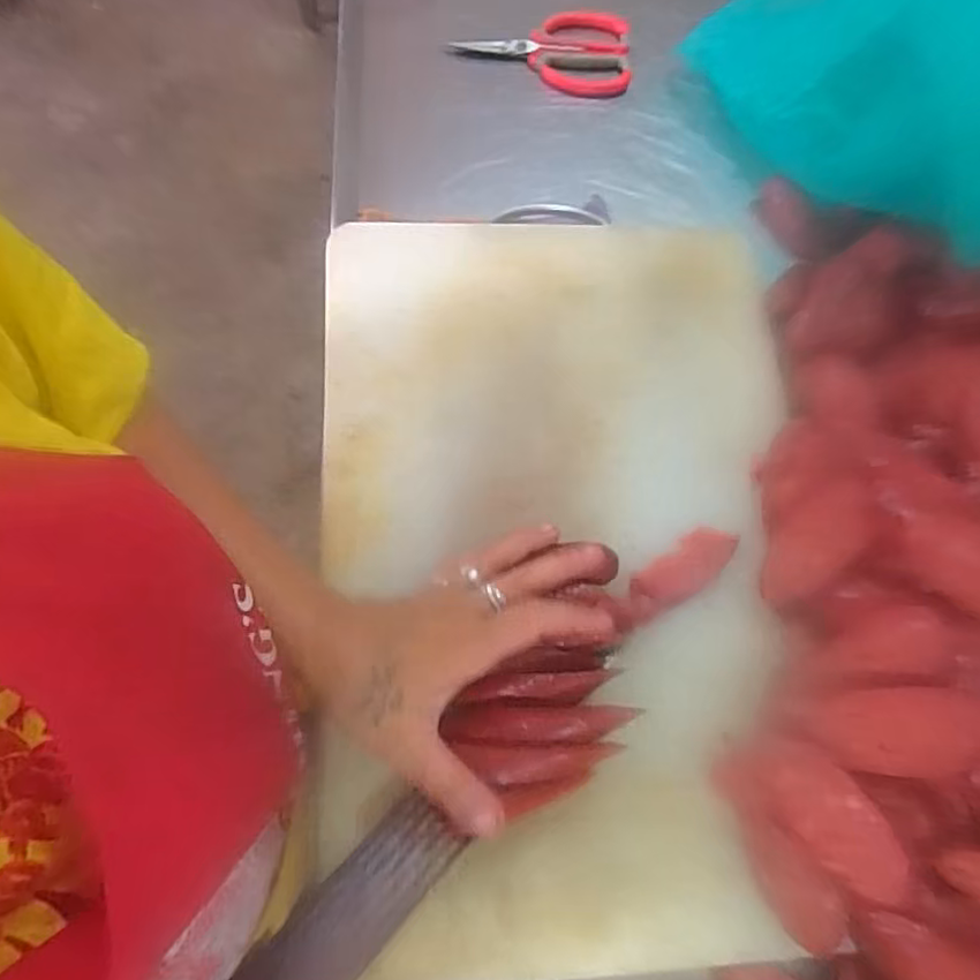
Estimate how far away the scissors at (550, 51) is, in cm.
57.8
